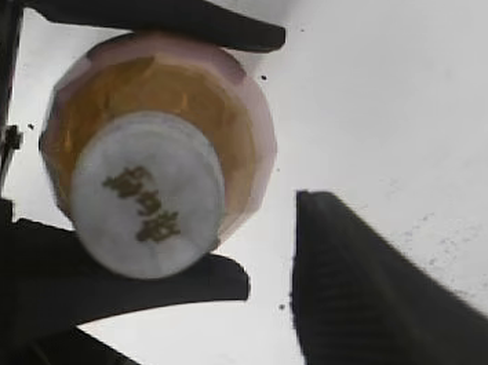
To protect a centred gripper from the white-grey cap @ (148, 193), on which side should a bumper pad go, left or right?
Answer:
left
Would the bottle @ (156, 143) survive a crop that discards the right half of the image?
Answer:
yes
